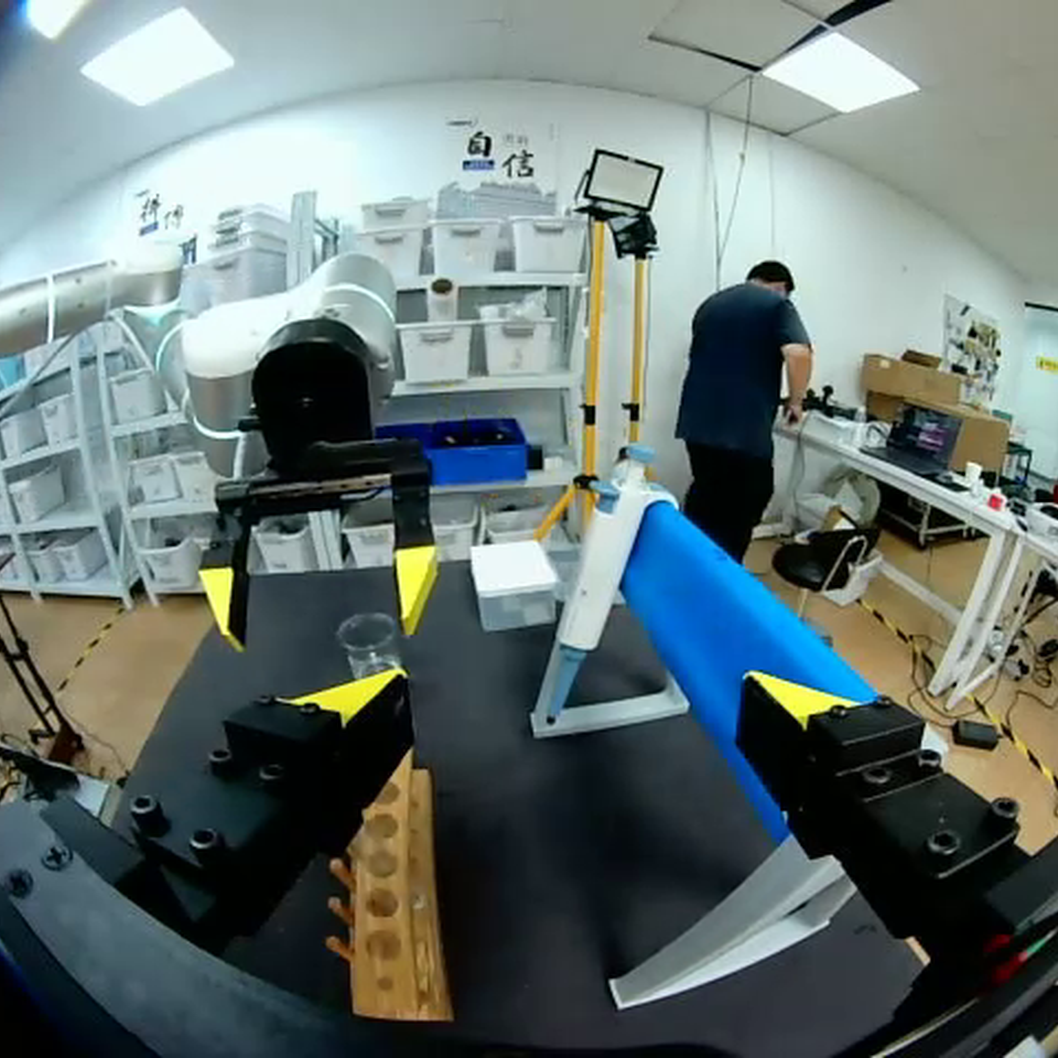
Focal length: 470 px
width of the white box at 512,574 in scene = 10.5cm.
